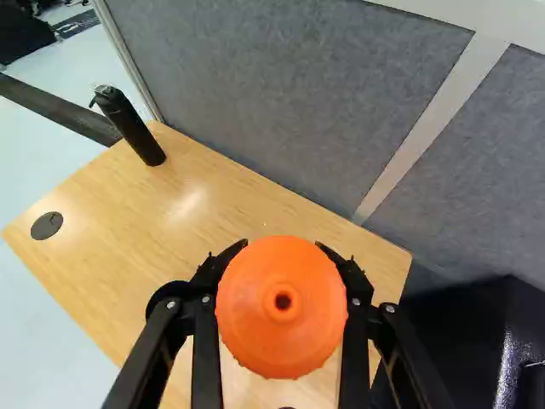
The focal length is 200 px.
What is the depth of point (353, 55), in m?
0.325
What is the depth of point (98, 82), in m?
2.159
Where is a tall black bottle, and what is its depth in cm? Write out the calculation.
Position in the image: (128, 126)
Edges: (121, 133), (139, 115)
Span in the image = √((139 - 121)² + (133 - 115)²) = 25 px
Real span ≈ 7.2 cm
Depth = focal length × real span / span in the image = 200 × 7.2 / 25 = 57.6 cm
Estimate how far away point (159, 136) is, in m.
0.780
